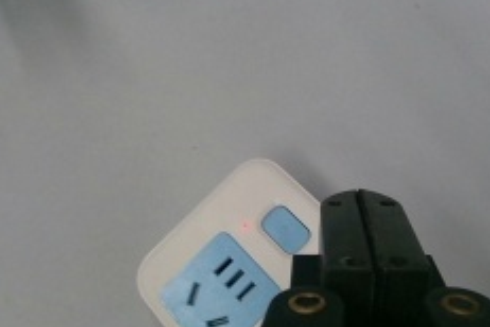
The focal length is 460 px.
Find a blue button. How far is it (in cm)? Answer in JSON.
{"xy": [285, 228], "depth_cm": 16.7}
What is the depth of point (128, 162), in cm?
22.3
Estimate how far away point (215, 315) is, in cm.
16.1
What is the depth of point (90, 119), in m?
0.236
